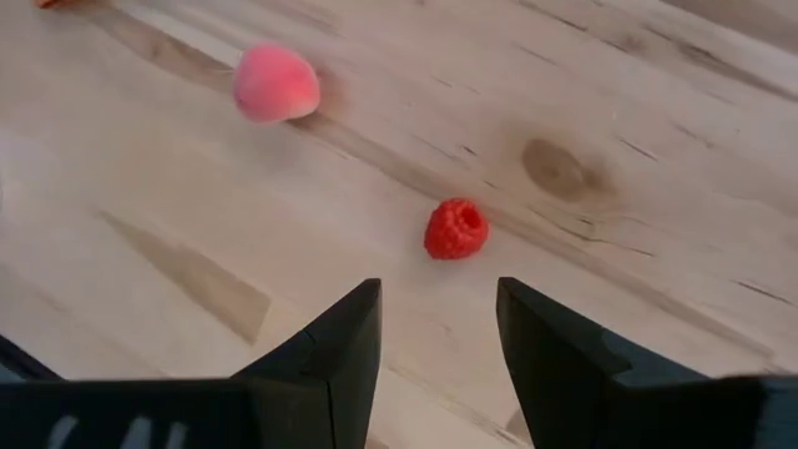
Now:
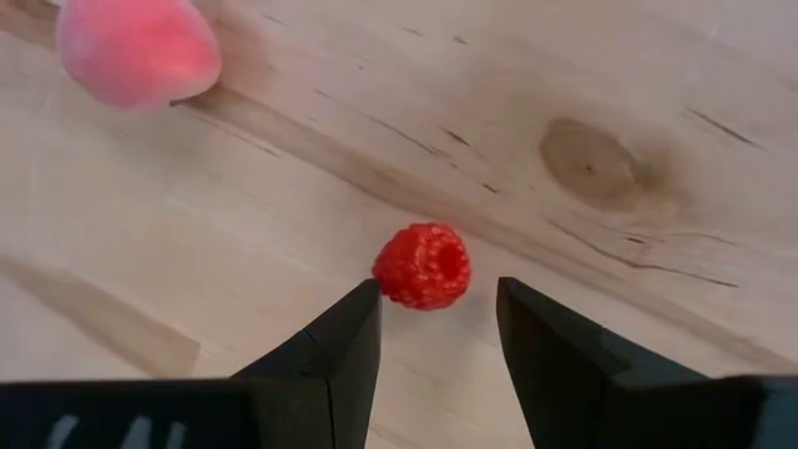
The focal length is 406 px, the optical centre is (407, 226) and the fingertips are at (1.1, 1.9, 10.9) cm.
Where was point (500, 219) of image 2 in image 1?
[496, 206]
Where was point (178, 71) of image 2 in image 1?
[298, 101]
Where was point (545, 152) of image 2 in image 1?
[525, 161]
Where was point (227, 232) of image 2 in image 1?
[307, 213]
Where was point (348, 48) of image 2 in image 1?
[402, 91]
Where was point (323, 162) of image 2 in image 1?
[379, 164]
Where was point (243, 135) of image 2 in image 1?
[327, 145]
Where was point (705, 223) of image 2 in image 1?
[629, 210]
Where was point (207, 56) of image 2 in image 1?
[313, 93]
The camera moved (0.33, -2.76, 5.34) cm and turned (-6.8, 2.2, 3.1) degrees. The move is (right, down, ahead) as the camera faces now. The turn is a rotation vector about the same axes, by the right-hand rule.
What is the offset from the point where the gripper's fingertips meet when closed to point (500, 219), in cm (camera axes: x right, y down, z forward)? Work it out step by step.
Match in image 1: (496, 206)
Lens distortion: small
With the camera's turn undone = (496, 206) rotated by (6.8, -2.2, -3.1) degrees = (478, 153)
Parallax in y = 153 - 219 = -66 px
Pixels from centre = 153 - 226 = -73 px
Depth = (focal length × move down - pixels from centre × move ahead) / parallax = (406 × (-2.76) - (-73) × 5.34) / (-66) = (-1120.56 - (-389.82)) / (-66) = -730.74 / (-66) = 11.1 cm
Right of the camera = (x - centre x) × depth / focal length = (500 - 407) × 11.1 / 406 = 2.5 cm
Down from the camera = (y - centre y) × depth / focal length = (219 - 226) × 11.1 / 406 = -0.2 cm
Offset = (right, down, depth) - fingertips = (2.5, -0.2, 11.1) - (1.1, 1.9, 10.9) = (1.4, -2.1, 0.2) cm
Between the fingers? no
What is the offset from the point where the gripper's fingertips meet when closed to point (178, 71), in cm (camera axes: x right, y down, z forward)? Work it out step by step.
Match in image 1: (298, 101)
Lens distortion: small
With the camera's turn undone = (298, 101) rotated by (6.8, -2.2, -3.1) degrees = (267, 51)
Parallax in x = 267 - 178 = 89 px
Pixels from centre = 267 - 407 = -140 px
Depth = (focal length × move right - pixels from centre × move ahead) / parallax = (406 × 0.33 - (-140) × 5.34) / 89 = (133.98 - (-747.6)) / 89 = 881.58 / 89 = 9.9 cm
Right of the camera = (x - centre x) × depth / focal length = (178 - 407) × 9.9 / 406 = -5.6 cm
Down from the camera = (y - centre y) × depth / focal length = (71 - 226) × 9.9 / 406 = -3.8 cm
Offset = (right, down, depth) - fingertips = (-5.6, -3.8, 9.9) - (1.1, 1.9, 10.9) = (-6.7, -5.7, -1.0) cm
Between the fingers? no
